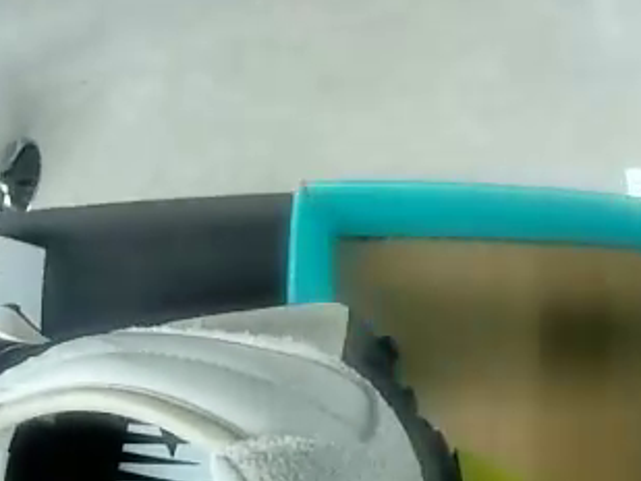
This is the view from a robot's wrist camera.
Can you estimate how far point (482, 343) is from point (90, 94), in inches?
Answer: 20.3 inches
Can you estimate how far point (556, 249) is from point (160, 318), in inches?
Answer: 14.7 inches
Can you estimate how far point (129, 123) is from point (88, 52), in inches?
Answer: 6.2 inches
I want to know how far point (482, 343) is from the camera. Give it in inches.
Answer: 13.7 inches
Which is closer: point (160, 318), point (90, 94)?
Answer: point (160, 318)
